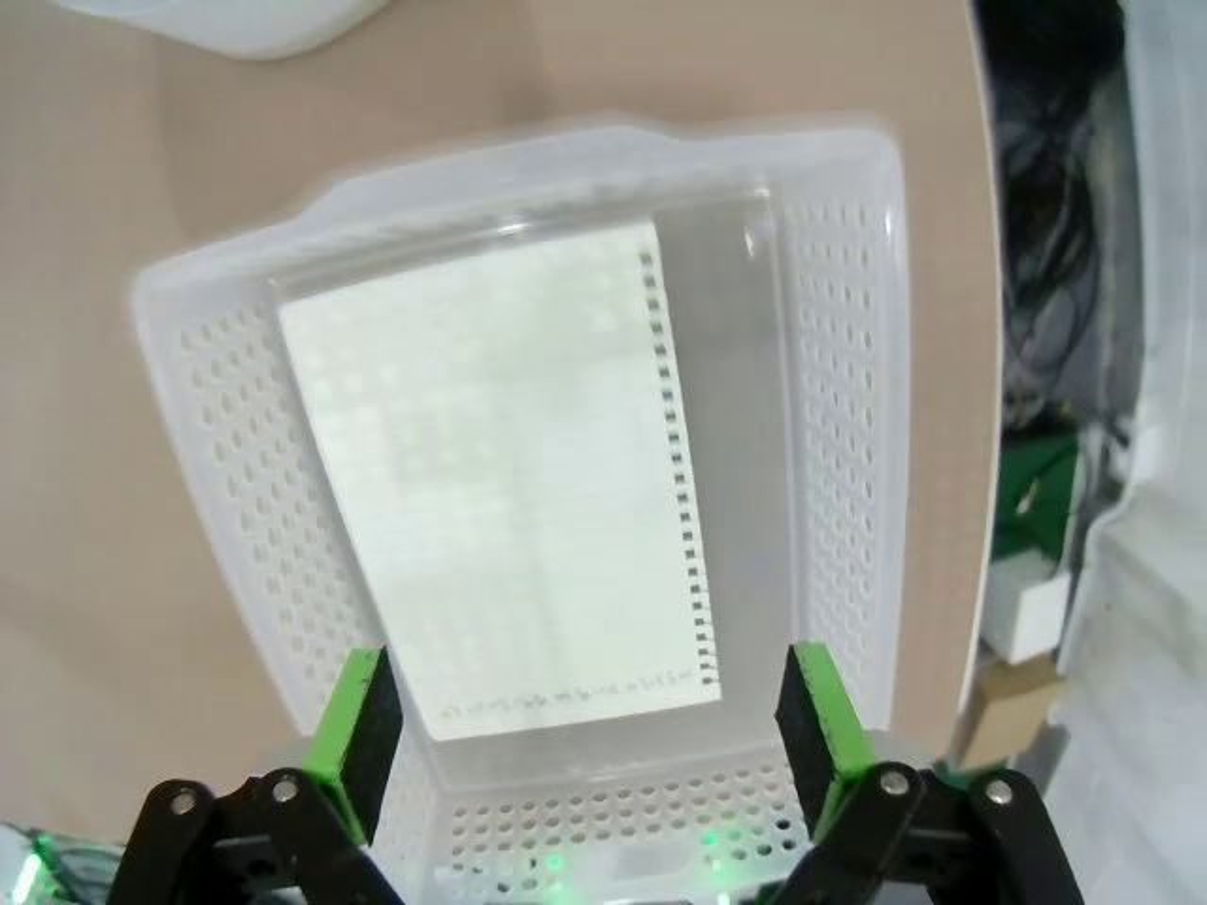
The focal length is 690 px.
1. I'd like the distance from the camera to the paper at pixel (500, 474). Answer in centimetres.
The paper at pixel (500, 474) sits about 26.0 cm away.
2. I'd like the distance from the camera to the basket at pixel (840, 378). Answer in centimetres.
The basket at pixel (840, 378) sits about 21.6 cm away.
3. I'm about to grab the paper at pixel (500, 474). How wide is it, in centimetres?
About 13.9 cm across.
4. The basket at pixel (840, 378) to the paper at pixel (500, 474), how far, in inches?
They're about 5.1 in apart.
